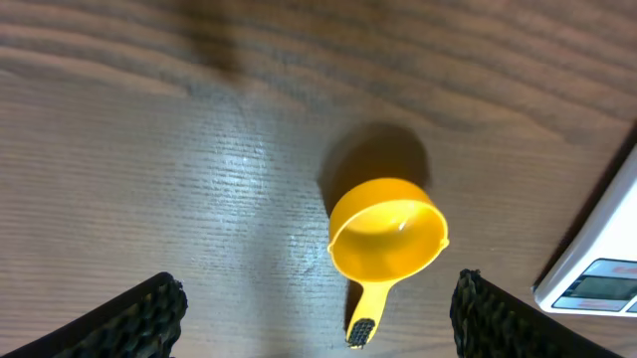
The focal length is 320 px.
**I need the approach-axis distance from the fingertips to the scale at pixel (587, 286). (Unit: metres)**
0.106 m

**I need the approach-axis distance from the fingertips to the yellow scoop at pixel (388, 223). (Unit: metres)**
0.101 m

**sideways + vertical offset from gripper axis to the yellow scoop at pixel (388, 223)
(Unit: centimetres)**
4.3 cm to the right, then 4.2 cm down

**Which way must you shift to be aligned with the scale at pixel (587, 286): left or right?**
right

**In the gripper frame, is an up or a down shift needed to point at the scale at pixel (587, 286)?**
down

